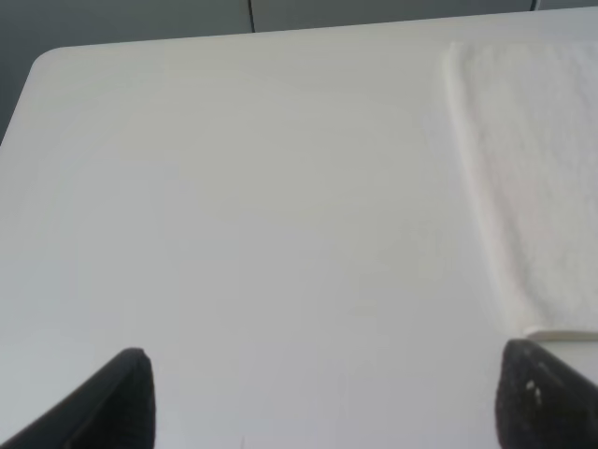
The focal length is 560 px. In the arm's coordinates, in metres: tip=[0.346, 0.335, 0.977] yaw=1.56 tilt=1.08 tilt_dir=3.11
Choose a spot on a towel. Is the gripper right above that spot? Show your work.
Towel: at (533, 187)
Where the gripper would land: below the picture
Offset right in the picture ≈ 0.199 m
Offset up in the picture ≈ 0.266 m
Picture right, in the arm's axes = (cos(yaw), sin(yaw)) = (cos(1.56), sin(1.56)) = (0.011, 1.000)
Picture up, in the arm's axes = (-sin(yaw), cos(yaw)) = (-1.000, 0.011)
Move = offset right × picture right + offset up × picture up = 0.199 × (0.011, 1.000) + 0.266 × (-1.000, 0.011) = (-0.264, 0.202) m
Target = tip + move = (0.346, 0.335) + (-0.264, 0.202) = (0.082, 0.537) m
Distance to move = √((-0.264)² + 0.202²) = 0.332 m
Lined up (within 0.02 m)? 0.332 ≥ 0.02, so no
